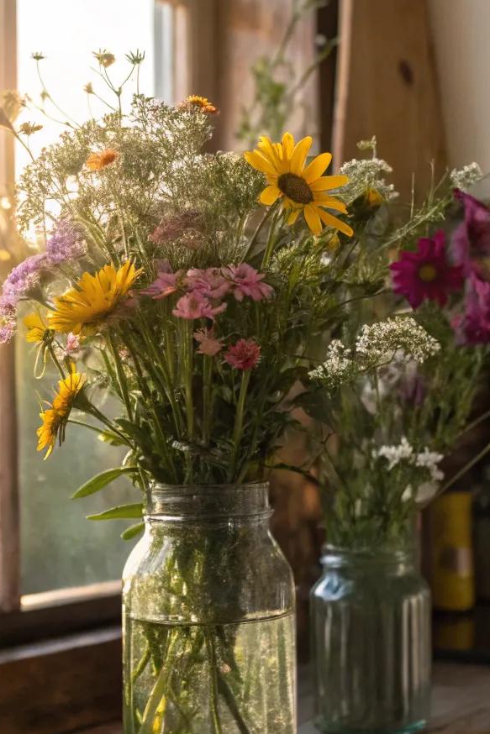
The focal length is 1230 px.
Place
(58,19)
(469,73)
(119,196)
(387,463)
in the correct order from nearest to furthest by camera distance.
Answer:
(119,196) → (387,463) → (58,19) → (469,73)

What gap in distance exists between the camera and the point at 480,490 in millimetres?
2003

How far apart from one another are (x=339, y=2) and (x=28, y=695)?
3.41 ft

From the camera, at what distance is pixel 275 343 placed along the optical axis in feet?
3.13

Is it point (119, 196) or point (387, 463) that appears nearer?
point (119, 196)

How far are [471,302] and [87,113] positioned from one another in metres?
0.57

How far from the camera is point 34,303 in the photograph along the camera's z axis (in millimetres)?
1011

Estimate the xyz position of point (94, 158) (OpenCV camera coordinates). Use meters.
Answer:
(-0.11, -0.15, 0.90)

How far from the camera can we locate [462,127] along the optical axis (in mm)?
1779

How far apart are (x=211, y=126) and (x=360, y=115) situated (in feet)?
2.49

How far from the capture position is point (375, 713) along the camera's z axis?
1201 mm

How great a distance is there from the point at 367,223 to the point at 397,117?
2.33 ft

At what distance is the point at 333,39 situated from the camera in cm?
175

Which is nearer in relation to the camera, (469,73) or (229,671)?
(229,671)

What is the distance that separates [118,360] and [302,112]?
0.86 m

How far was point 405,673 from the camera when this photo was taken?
47.7 inches

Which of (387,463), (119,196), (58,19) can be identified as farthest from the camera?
(58,19)

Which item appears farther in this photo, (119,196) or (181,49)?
(181,49)

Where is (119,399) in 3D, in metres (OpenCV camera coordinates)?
(-0.10, 0.03, 0.98)

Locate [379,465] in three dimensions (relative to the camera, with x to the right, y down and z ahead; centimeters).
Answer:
(14, 10, 124)

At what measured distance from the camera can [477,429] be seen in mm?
2184

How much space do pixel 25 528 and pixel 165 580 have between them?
19.4 inches

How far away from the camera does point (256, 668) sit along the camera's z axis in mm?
933
